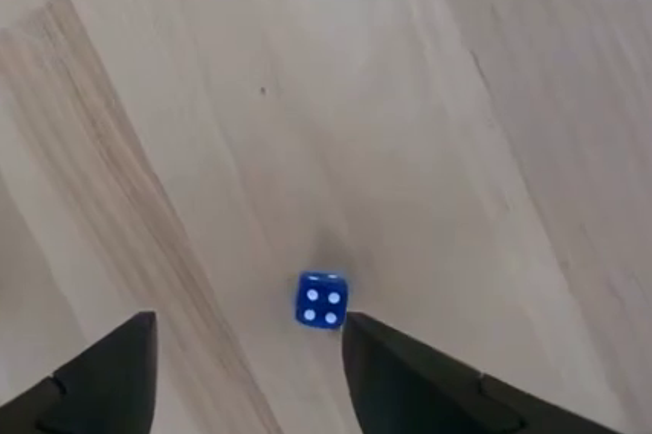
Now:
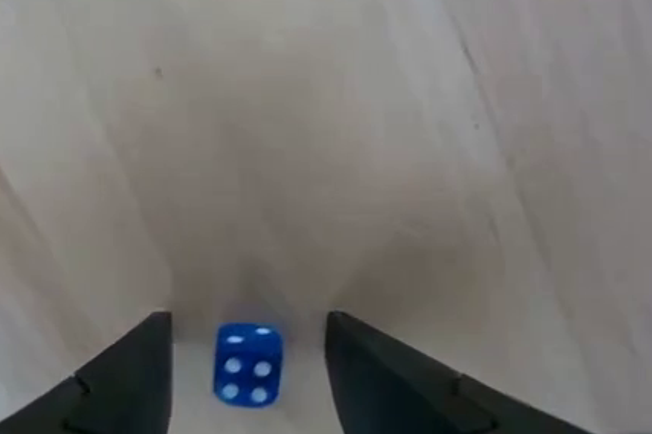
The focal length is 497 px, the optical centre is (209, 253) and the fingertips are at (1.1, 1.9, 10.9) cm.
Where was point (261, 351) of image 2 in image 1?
[332, 287]
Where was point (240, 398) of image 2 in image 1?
[317, 319]
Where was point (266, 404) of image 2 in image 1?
[336, 325]
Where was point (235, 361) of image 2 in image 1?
[314, 292]
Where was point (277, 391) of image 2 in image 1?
[343, 316]
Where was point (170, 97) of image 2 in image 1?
[271, 108]
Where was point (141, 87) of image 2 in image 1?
[250, 101]
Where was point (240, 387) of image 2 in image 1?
[317, 312]
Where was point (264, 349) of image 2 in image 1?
[335, 286]
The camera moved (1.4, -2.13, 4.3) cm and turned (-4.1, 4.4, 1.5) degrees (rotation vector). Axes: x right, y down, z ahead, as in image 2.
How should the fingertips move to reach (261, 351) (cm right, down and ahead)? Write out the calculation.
Match in image 1: (332, 287)
Lens distortion: small
Corrected for the turn = (332, 287) rotated by (4.1, -4.4, -1.5) degrees = (292, 248)
Parallax in y = 248 - 351 = -103 px
Pixels from centre = 248 - 253 = -5 px
Depth = (focal length * move down - pixels from centre * move ahead) / parallax = (497 * (-2.13) - (-5) * 4.3) / (-103) = (-1058.61 - (-21.5)) / (-103) = -1037.11 / (-103) = 10.1 cm
Right of the camera = (x - centre x) * depth / focal length = (261 - 209) * 10.1 / 497 = 1.1 cm
Down from the camera = (y - centre y) * depth / focal length = (351 - 253) * 10.1 / 497 = 2.0 cm
From the fingertips = (right, down, depth) - fingertips = (1.1, 2.0, 10.1) - (1.1, 1.9, 10.9) = (0.0, 0.1, -0.8) cm
Between the fingers? yes
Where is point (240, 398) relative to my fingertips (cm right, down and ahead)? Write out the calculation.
Match in image 1: (317, 319)
Lens distortion: small
Corrected for the turn = (317, 319) rotated by (4.1, -4.4, -1.5) degrees = (278, 280)
Parallax in y = 280 - 398 = -118 px
Pixels from centre = 280 - 253 = 27 px
Depth = (focal length * move down - pixels from centre * move ahead) / parallax = (497 * (-2.13) - 27 * 4.3) / (-118) = (-1058.61 - 116.1) / (-118) = -1174.71 / (-118) = 10.0 cm
Right of the camera = (x - centre x) * depth / focal length = (240 - 209) * 10.0 / 497 = 0.6 cm
Down from the camera = (y - centre y) * depth / focal length = (398 - 253) * 10.0 / 497 = 2.9 cm
From the fingertips = (right, down, depth) - fingertips = (0.6, 2.9, 10.0) - (1.1, 1.9, 10.9) = (-0.5, 1.0, -0.9) cm
Between the fingers? yes
